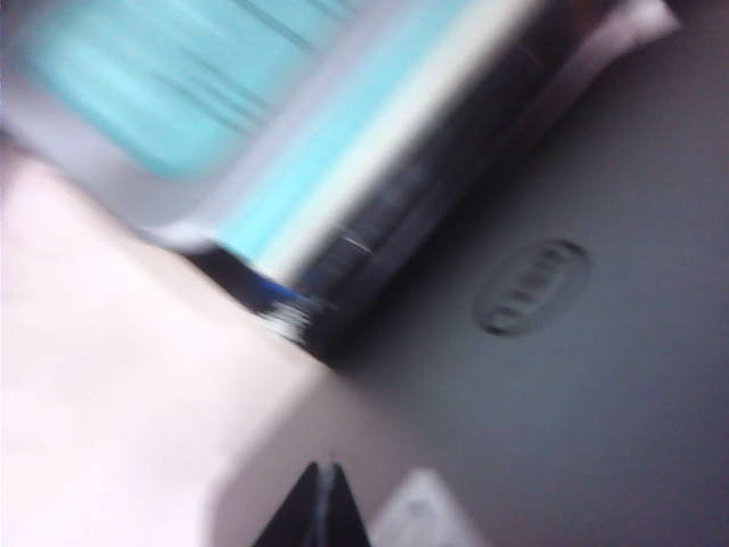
Work out how far the point at (456, 30) is from the camera's viewpoint. Round it. Don't use digits.
Twenty-two centimetres.
Measure how much further back the point at (314, 214) is relative to the point at (312, 60). Round it. Don't use digits.
Three centimetres.
From where this photo was taken, how far away is the point at (25, 476)? Round it. Don't use digits.
Twenty-seven centimetres.
